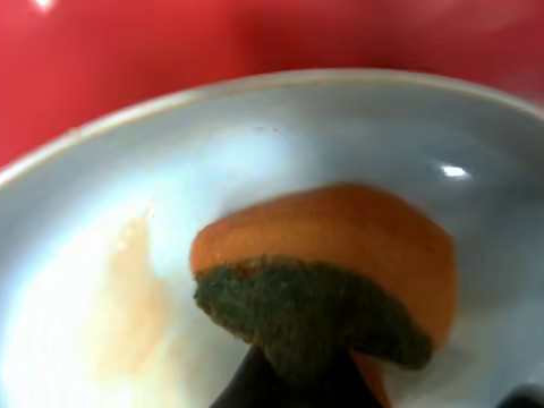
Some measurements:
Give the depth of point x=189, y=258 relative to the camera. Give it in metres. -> 0.09 metres
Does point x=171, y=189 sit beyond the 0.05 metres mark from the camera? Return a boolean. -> True
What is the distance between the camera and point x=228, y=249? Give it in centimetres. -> 8 centimetres
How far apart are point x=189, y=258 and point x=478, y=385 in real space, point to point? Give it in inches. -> 4 inches
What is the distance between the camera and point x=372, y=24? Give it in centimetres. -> 7 centimetres
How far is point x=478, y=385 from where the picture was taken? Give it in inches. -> 5 inches
